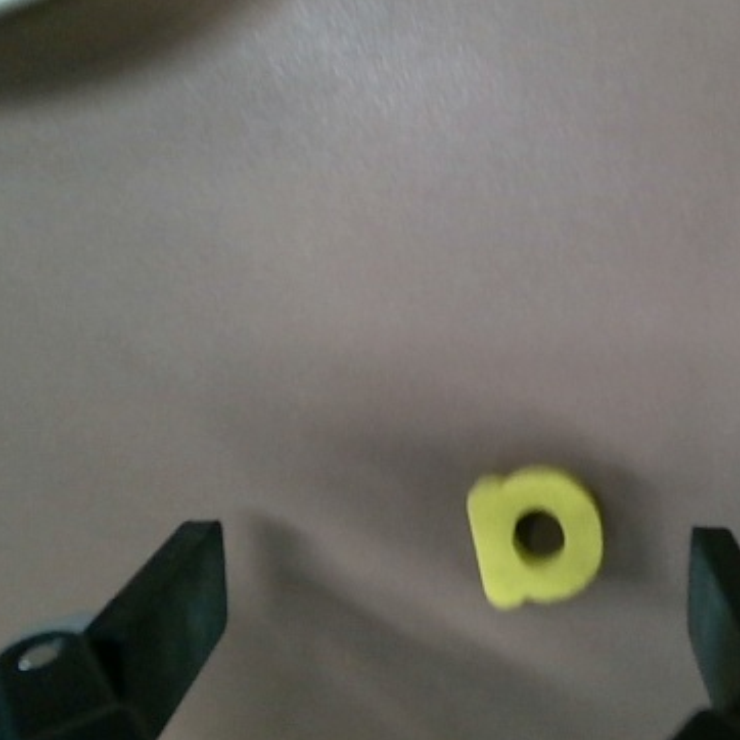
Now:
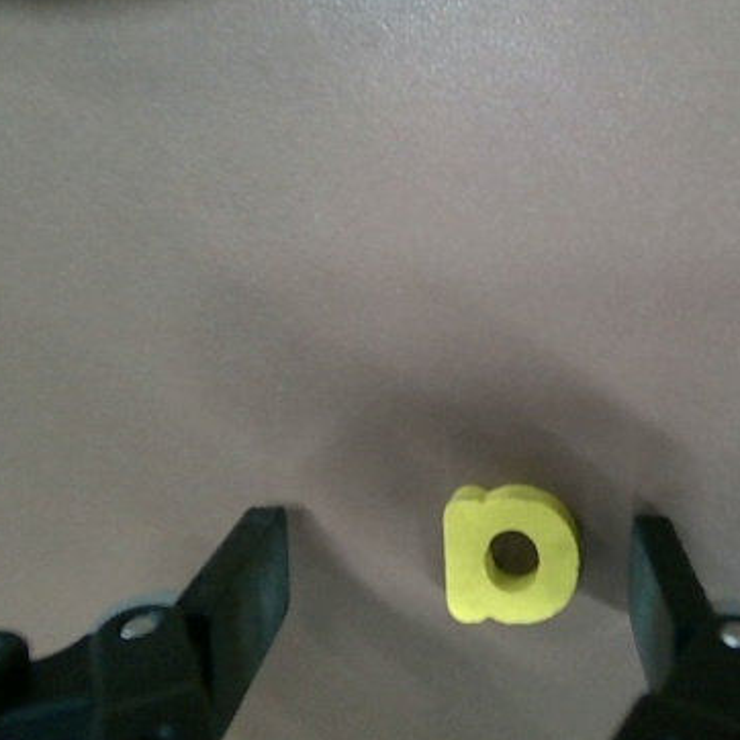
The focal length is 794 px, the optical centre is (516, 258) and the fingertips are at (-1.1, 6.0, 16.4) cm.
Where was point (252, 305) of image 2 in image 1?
[251, 349]
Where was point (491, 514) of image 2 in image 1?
[512, 495]
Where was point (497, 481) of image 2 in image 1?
[515, 465]
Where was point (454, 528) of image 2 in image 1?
[480, 514]
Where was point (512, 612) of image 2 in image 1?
[545, 589]
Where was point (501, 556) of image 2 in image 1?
[528, 536]
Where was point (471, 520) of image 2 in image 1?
[494, 504]
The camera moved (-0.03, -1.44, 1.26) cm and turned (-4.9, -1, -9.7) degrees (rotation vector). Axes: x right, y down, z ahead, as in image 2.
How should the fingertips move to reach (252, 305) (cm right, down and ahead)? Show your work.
Match in image 1: (251, 349)
Lens distortion: small
Corrected for the turn = (251, 349) rotated by (4.9, 1, 9.7) degrees = (262, 236)
Shift in y = 236 - 305 = -69 px
Pixels from centre = 236 - 258 = -22 px
Depth = (focal length * move down - pixels from centre * move ahead) / shift = (794 * (-1.44) - (-22) * 1.26) / (-69) = (-1143.36 - (-27.72)) / (-69) = -1115.64 / (-69) = 16.2 cm
Right of the camera = (x - centre x) * depth / focal length = (252 - 516) * 16.2 / 794 = -5.4 cm
Down from the camera = (y - centre y) * depth / focal length = (305 - 258) * 16.2 / 794 = 1.0 cm
From the fingertips = (right, down, depth) - fingertips = (-5.4, 1.0, 16.2) - (-1.1, 6.0, 16.4) = (-4.3, -5.0, -0.2) cm
Between the fingers? no
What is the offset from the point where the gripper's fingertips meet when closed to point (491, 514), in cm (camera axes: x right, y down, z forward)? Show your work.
Match in image 1: (512, 495)
Lens distortion: small
Corrected for the turn = (512, 495) rotated by (4.9, 1, 9.7) degrees = (492, 420)
Shift in y = 420 - 514 = -94 px
Pixels from centre = 420 - 258 = 162 px
Depth = (focal length * move down - pixels from centre * move ahead) / shift = (794 * (-1.44) - 162 * 1.26) / (-94) = (-1143.36 - 204.12) / (-94) = -1347.48 / (-94) = 14.3 cm
Right of the camera = (x - centre x) * depth / focal length = (491 - 516) * 14.3 / 794 = -0.5 cm
Down from the camera = (y - centre y) * depth / focal length = (514 - 258) * 14.3 / 794 = 4.6 cm
From the fingertips = (right, down, depth) - fingertips = (-0.5, 4.6, 14.3) - (-1.1, 6.0, 16.4) = (0.6, -1.4, -2.1) cm
Between the fingers? maybe
